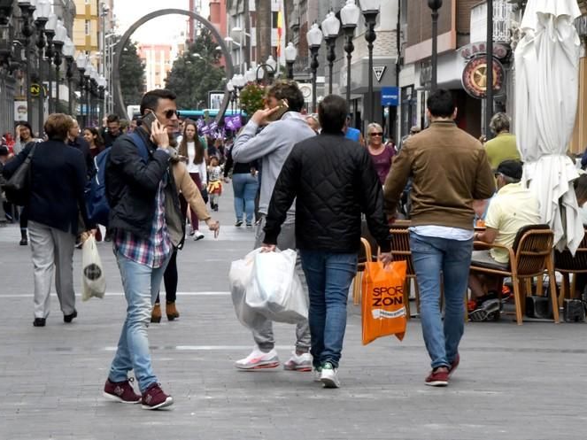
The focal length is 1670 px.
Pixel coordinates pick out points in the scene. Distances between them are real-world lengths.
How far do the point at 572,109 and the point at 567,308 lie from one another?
2.11m

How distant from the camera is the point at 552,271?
46.4 ft

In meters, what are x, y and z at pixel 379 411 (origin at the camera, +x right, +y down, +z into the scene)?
(0.46, 1.02, 8.94)

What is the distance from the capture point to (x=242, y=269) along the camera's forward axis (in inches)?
400

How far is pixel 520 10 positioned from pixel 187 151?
23052mm

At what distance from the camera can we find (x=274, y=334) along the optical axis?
1284 centimetres

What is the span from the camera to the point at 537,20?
15.5 metres

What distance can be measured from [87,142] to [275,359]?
1423 centimetres

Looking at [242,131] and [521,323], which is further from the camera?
[521,323]

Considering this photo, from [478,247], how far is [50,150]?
3.70 meters

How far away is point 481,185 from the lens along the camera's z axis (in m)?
10.3

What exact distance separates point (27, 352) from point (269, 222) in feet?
8.54

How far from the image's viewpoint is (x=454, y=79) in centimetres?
5527

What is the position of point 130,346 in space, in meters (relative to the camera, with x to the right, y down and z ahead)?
(-0.87, 0.68, 8.96)

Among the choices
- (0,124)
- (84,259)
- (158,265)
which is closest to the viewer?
(158,265)

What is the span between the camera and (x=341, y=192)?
981cm

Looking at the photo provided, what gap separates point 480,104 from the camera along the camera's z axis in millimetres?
56673

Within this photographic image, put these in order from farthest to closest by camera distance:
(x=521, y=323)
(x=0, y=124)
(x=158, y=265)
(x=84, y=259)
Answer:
(x=0, y=124)
(x=521, y=323)
(x=84, y=259)
(x=158, y=265)

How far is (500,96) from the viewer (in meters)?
36.4

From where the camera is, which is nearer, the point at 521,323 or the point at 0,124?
the point at 521,323

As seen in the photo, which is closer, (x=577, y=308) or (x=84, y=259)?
(x=84, y=259)

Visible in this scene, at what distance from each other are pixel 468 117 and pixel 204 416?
49.5 m

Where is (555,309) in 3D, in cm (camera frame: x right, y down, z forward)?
(222, 76, 1417)
